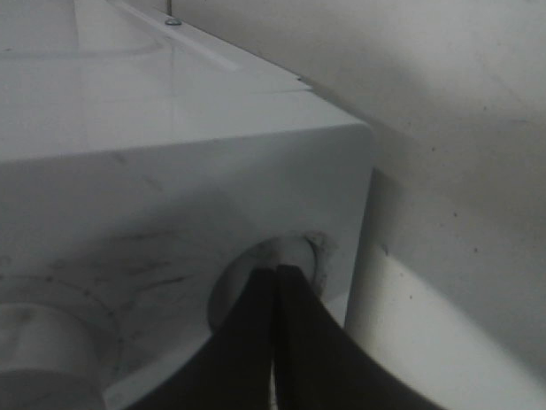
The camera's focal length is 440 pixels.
In the depth comparison of the surface at (431,27) and the surface at (248,367), the closer one is the surface at (248,367).
The surface at (9,241) lies at roughly 81 millimeters from the camera.
The direct distance between the surface at (9,241) and the surface at (357,354) works out to 65 millimeters.
Measured from the camera, the surface at (357,354) is 78 millimeters away.
In this image, the depth of the surface at (509,355) is roughly 111 millimeters.
The distance of the surface at (248,172) from the surface at (431,27) is about 64 millimeters.
